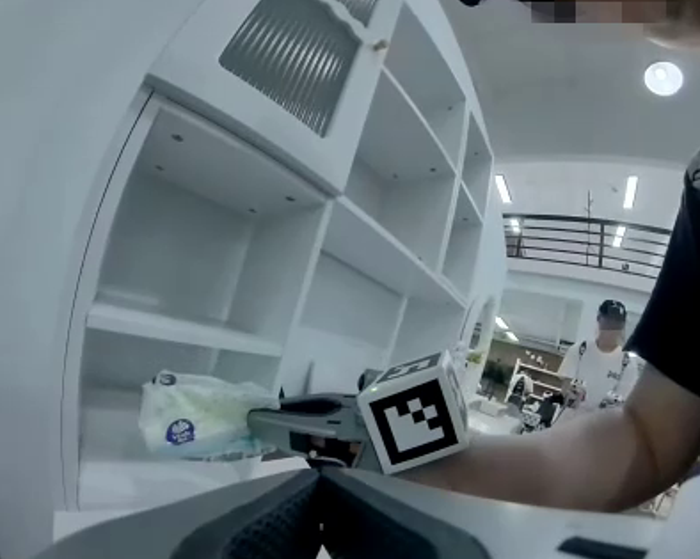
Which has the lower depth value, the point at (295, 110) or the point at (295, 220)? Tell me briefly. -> Pretty sure it's the point at (295, 110).
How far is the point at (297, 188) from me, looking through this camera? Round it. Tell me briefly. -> Around 0.39 m.
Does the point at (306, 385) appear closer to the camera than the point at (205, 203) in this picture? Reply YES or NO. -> NO
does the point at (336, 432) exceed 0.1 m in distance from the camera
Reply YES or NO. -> YES
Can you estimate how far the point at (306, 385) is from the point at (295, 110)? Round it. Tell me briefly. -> roughly 0.67 m
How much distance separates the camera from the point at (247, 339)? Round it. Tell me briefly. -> Approximately 0.35 m.
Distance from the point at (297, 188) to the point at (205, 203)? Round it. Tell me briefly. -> Approximately 0.23 m.
